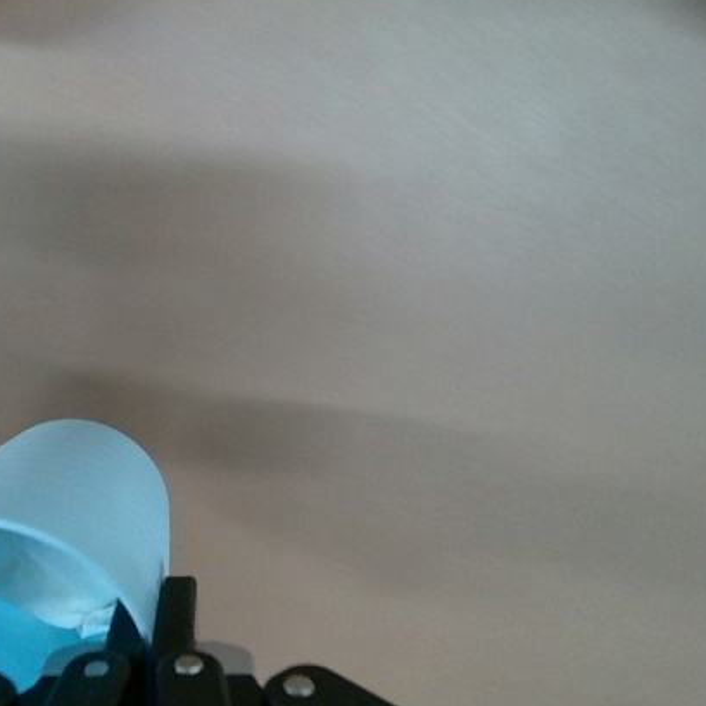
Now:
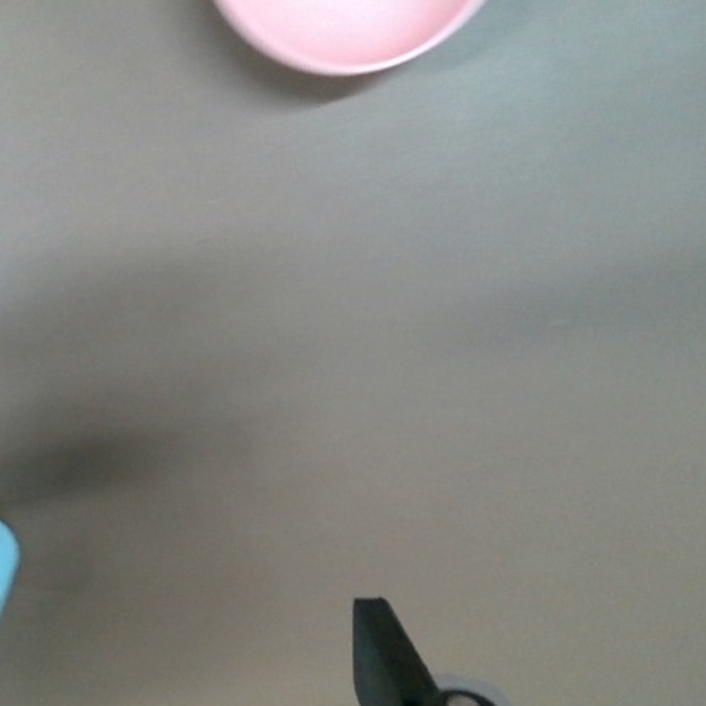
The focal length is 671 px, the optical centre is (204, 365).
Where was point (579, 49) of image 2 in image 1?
[183, 90]
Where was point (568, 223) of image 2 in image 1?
[113, 315]
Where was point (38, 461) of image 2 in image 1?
out of view
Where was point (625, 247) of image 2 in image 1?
[175, 377]
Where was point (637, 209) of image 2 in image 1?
[202, 336]
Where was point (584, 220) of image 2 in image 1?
[134, 320]
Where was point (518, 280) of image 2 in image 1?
[36, 360]
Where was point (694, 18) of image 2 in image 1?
[335, 117]
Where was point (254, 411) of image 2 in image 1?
out of view
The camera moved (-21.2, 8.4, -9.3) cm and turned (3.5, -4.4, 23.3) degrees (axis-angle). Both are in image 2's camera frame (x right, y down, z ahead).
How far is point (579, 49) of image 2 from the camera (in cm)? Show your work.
In image 1: (183, 90)
Lens distortion: small
Corrected for the turn = (183, 90) rotated by (-3.5, 4.4, -23.3) degrees = (137, 157)
Shift in x = 137 - 579 = -442 px
Pixels from centre = 137 - 204 = -67 px
Depth = (focal length * move right - pixels from centre * move ahead) / shift = (671 * (-21.2) - (-67) * (-9.3)) / (-442) = (-14225.2 - 623.1) / (-442) = -14848.3 / (-442) = 33.6 cm
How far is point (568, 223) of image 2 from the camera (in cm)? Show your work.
In image 1: (113, 315)
Lens distortion: small
Corrected for the turn = (113, 315) rotated by (-3.5, 4.4, -23.3) degrees = (160, 385)
Shift in x = 160 - 568 = -408 px
Pixels from centre = 160 - 204 = -44 px
Depth = (focal length * move right - pixels from centre * move ahead) / shift = (671 * (-21.2) - (-44) * (-9.3)) / (-408) = (-14225.2 - 409.2) / (-408) = -14634.4 / (-408) = 35.9 cm
